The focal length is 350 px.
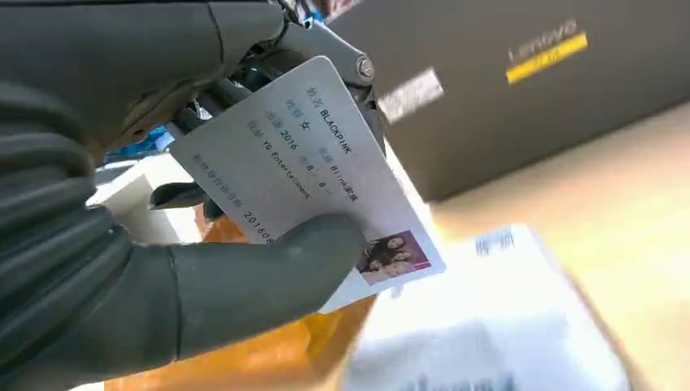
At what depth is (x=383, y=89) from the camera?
0.390 metres

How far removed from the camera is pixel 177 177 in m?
0.601

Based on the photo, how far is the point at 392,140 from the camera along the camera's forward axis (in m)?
0.413
